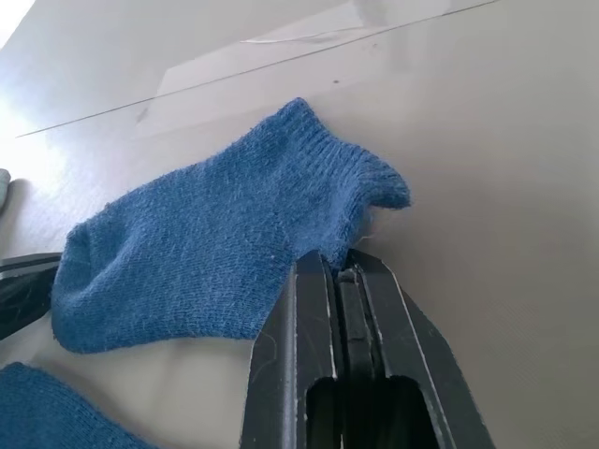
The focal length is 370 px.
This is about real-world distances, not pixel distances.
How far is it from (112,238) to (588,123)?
16.8 cm

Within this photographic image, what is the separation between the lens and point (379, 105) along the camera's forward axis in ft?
0.431

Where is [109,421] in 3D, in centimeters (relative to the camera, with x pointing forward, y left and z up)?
(12.4, 6.3, -6.7)

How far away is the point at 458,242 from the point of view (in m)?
0.095

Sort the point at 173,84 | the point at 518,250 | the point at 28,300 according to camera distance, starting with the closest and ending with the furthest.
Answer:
1. the point at 518,250
2. the point at 28,300
3. the point at 173,84

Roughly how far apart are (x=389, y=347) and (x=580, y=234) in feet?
0.198

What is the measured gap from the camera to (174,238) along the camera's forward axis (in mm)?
134

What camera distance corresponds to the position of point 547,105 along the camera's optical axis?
0.103m

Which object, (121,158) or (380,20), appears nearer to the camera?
(380,20)

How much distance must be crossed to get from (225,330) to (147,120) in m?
0.158

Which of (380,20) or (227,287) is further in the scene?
(380,20)

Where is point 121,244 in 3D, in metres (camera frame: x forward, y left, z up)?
(0.151, 0.071, -0.008)

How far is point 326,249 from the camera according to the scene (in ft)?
0.301

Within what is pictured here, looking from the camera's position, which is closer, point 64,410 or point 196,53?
point 64,410

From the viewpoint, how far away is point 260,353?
0.202ft

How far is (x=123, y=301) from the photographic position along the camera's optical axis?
0.136m

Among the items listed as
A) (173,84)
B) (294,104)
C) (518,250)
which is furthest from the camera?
(173,84)

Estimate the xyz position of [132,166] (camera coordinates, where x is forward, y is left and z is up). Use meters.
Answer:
(0.201, 0.088, 0.032)

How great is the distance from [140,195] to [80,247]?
0.036 m

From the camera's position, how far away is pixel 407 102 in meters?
0.126

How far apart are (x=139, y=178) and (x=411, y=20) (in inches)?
5.80

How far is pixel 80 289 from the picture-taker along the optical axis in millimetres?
151

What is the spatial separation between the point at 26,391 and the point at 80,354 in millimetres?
24
